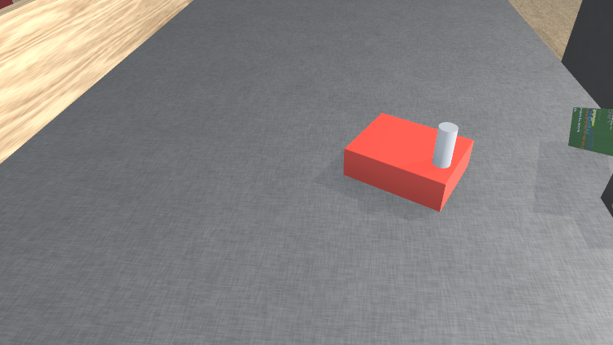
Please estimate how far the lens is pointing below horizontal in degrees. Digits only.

38

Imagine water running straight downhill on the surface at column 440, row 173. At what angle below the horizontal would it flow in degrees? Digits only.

0

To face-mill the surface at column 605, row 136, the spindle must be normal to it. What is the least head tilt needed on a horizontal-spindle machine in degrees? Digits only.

0

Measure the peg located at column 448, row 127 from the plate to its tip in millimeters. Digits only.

44

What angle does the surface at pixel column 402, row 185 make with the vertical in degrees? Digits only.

0

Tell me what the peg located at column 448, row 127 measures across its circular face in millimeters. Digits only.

19

